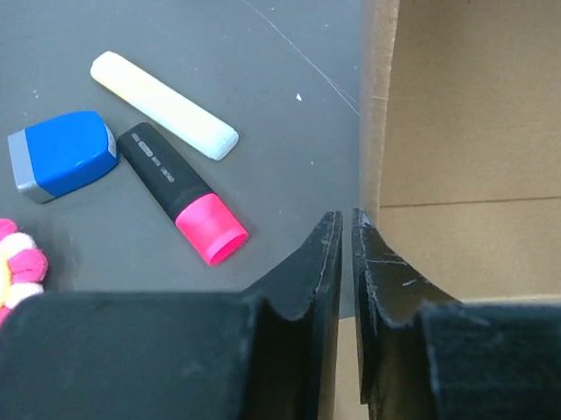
Query: Suppose a camera move to centre the blue eraser is too small. Which side of centre will the blue eraser still be on, left or right?
A) left
B) right
Result: A
Query: If the pink-and-white plush flower at [18, 264] shifted slightly left in the frame, would the horizontal distance between the pink-and-white plush flower at [18, 264] and the pink cap at [207, 223] shrink?
A) yes
B) no
Result: B
Query: Is the pink cap at [207, 223]'s pixel column index in the image lower than the pink-and-white plush flower at [18, 264]'s?
A) yes
B) no
Result: B
Query: Turn the image a quarter turn anticlockwise: which of the blue eraser or the pink-and-white plush flower at [18, 264] is then nearer the right-hand edge?
A) the pink-and-white plush flower
B) the blue eraser
Result: A
Query: Tapping the blue eraser on its right edge sends it which way, away from the centre or toward the centre of the image?
A) away from the centre
B) toward the centre
Result: A
